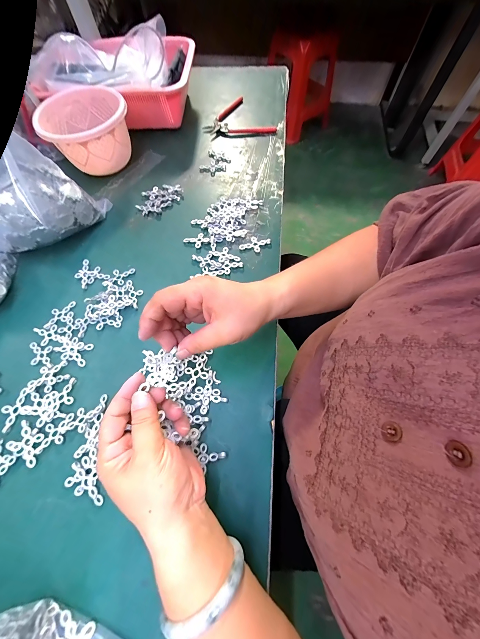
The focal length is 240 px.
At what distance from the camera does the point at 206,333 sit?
0.222 metres

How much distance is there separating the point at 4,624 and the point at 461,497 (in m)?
0.341

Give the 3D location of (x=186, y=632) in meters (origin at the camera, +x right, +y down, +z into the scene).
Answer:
(-0.034, 0.199, 0.154)

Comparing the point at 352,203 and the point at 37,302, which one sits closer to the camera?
the point at 37,302

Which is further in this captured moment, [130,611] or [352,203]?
[352,203]

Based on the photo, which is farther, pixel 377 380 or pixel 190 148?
pixel 190 148

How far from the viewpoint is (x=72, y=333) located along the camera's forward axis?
32.5 centimetres

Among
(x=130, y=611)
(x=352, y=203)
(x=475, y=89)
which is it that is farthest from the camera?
(x=475, y=89)

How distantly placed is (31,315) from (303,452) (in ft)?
1.273

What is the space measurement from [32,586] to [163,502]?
182 millimetres

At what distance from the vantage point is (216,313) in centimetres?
21.5

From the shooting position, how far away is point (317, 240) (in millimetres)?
1252

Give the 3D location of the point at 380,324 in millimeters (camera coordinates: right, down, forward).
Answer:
(113, 4, 194)

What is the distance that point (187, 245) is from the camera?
1.255 feet

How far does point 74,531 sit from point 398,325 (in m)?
0.354

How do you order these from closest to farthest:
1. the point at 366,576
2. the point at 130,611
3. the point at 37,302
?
the point at 366,576 < the point at 130,611 < the point at 37,302

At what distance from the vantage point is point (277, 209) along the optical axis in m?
0.413

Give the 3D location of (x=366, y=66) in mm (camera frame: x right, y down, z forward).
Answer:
(781, -1559, 1493)

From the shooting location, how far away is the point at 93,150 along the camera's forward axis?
39.9cm

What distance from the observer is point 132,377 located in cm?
20.9

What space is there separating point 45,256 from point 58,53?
389mm

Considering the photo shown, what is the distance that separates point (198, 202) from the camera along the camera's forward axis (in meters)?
0.422

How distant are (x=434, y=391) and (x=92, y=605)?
334 millimetres
